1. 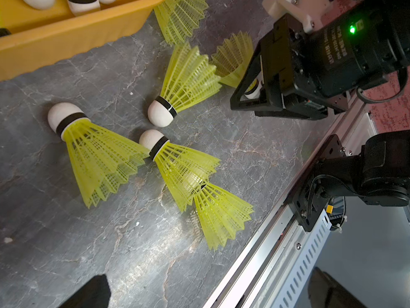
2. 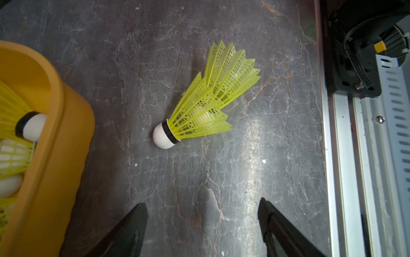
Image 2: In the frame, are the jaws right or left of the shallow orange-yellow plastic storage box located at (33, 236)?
Right.
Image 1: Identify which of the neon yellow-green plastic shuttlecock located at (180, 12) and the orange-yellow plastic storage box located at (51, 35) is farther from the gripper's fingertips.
The neon yellow-green plastic shuttlecock.
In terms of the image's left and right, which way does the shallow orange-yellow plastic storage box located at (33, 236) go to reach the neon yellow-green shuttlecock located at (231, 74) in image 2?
Right.
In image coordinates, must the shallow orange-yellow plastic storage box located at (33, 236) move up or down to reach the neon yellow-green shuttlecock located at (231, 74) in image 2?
Up.
